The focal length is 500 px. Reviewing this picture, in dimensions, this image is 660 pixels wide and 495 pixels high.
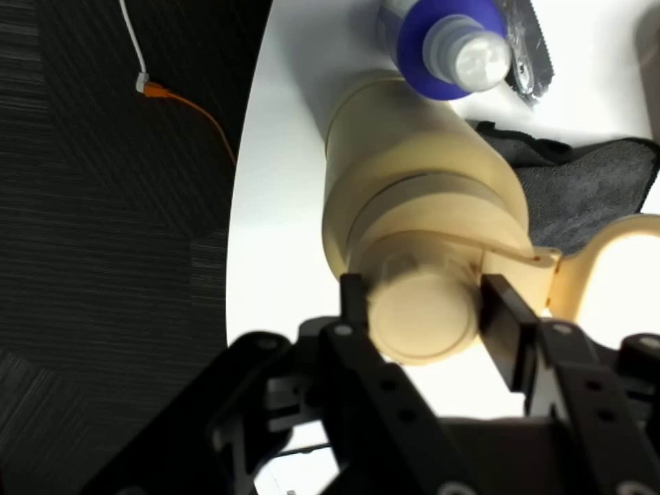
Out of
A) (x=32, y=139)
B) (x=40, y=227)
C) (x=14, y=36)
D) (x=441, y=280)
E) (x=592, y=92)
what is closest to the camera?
(x=441, y=280)

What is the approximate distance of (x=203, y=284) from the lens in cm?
133.1

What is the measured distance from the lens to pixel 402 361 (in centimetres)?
16.3

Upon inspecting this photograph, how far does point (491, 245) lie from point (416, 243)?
28mm

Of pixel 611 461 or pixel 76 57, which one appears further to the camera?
pixel 76 57

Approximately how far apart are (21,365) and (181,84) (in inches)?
38.56

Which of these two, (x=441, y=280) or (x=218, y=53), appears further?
(x=218, y=53)

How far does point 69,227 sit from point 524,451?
1.351m

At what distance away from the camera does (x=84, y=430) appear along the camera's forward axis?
1.599 meters

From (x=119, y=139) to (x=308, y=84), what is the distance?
3.023 feet

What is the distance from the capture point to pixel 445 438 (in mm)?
80

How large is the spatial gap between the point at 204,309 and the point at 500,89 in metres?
1.145

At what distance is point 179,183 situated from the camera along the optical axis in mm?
1196

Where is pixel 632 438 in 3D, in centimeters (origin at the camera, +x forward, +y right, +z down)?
(8.2, 4.9, 3.1)

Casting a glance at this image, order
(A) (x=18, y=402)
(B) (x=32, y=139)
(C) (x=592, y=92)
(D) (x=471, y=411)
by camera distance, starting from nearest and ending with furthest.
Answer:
1. (C) (x=592, y=92)
2. (D) (x=471, y=411)
3. (B) (x=32, y=139)
4. (A) (x=18, y=402)

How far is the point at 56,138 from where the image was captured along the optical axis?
3.766 feet

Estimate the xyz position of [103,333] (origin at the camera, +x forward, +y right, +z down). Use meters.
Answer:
(1.412, -0.635, 0.242)

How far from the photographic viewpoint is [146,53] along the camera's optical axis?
106.4 cm

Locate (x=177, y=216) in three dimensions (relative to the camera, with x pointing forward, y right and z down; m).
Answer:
(1.239, -0.374, -0.075)

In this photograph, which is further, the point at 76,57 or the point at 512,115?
the point at 76,57

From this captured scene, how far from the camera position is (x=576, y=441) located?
8.1 centimetres

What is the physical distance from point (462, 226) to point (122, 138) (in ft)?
3.723

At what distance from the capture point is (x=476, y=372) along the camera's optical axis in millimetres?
495
